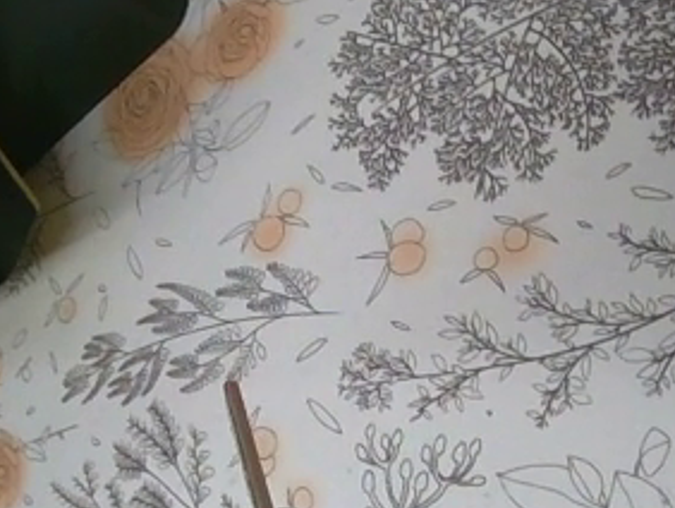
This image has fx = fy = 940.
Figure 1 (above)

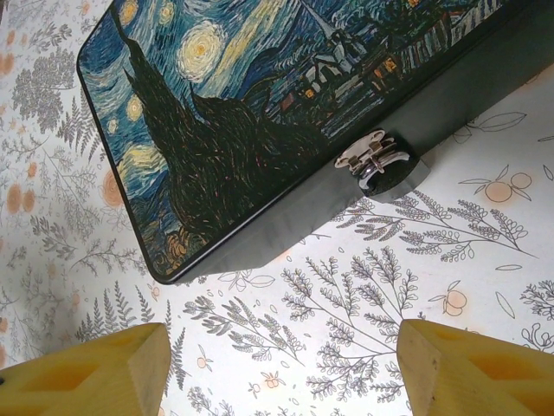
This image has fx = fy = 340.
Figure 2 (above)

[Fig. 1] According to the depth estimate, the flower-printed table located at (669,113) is 0.214 m from the camera.
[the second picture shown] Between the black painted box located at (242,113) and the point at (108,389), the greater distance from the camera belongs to the black painted box located at (242,113).
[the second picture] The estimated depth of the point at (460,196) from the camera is 0.182 m.
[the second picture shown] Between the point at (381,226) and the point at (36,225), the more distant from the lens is the point at (36,225).
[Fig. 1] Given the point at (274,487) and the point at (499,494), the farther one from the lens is the point at (274,487).
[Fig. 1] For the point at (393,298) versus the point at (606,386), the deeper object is the point at (393,298).
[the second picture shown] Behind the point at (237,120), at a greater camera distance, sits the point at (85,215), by 0.204 m.
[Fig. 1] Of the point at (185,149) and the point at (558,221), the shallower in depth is the point at (558,221).
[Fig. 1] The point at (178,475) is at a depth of 0.275 m.
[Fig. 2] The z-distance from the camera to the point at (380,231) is 0.202 m.
